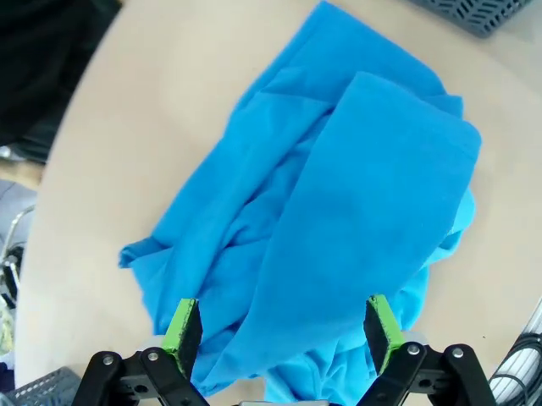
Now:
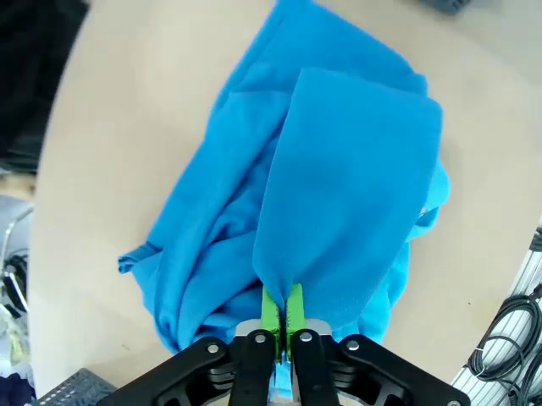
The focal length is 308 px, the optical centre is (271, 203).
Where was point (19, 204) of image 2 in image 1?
[30, 194]
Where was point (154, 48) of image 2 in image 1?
[184, 43]
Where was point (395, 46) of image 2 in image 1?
[427, 64]
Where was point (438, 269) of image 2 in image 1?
[455, 299]
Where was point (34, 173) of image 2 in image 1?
[44, 164]
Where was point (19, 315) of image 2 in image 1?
[14, 306]
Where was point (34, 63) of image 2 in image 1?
[60, 48]
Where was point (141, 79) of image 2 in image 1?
[166, 73]
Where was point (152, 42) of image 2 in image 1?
[182, 37]
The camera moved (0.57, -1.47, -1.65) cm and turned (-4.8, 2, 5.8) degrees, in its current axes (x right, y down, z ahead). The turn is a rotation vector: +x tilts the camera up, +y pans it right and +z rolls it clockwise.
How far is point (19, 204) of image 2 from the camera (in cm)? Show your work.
Match in image 1: (30, 194)
Lens distortion: too large to triangulate
Depth by eye: about 132.2 cm
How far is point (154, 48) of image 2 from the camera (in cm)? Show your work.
Match in image 1: (184, 43)
Lens distortion: too large to triangulate
Depth by eye: about 27.8 cm
